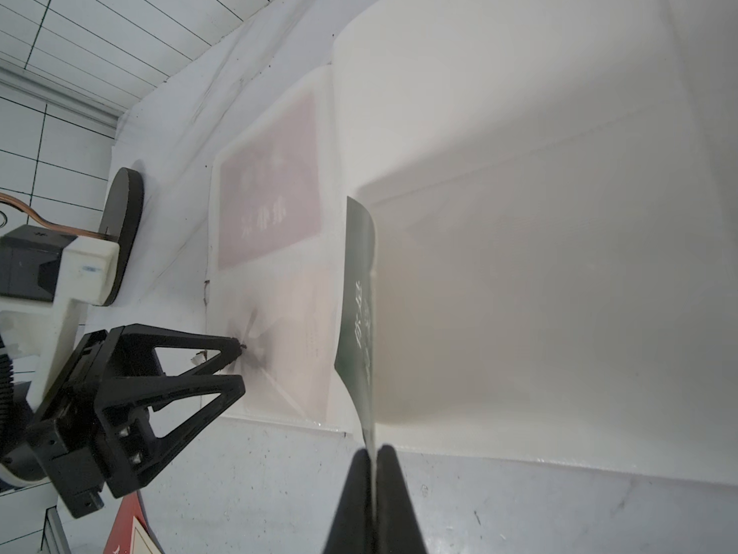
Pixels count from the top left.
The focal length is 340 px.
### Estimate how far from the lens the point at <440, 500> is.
168 mm

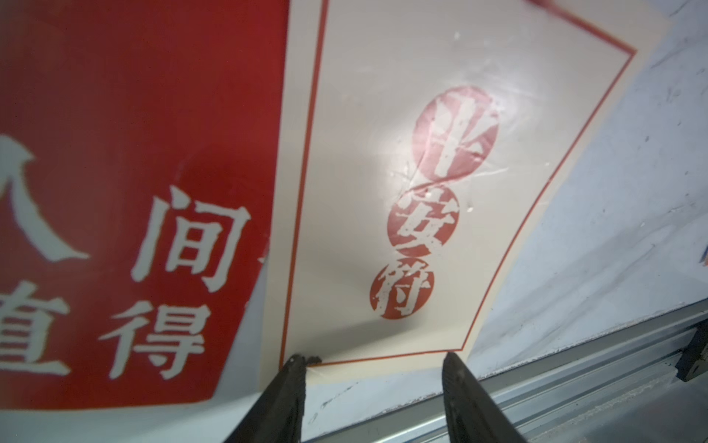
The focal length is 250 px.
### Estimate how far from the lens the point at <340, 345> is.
98 mm

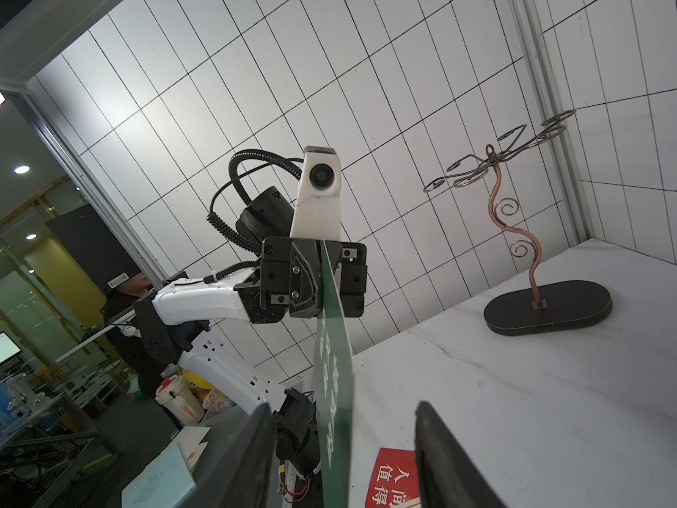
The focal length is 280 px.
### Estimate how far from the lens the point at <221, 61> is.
637 mm

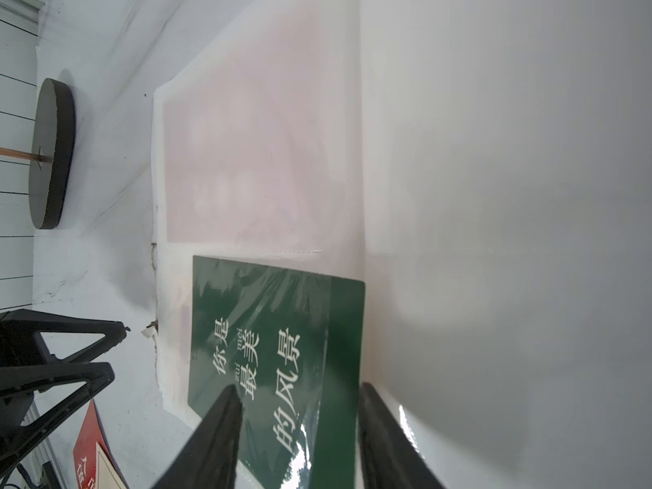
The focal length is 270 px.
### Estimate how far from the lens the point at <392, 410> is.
120 mm

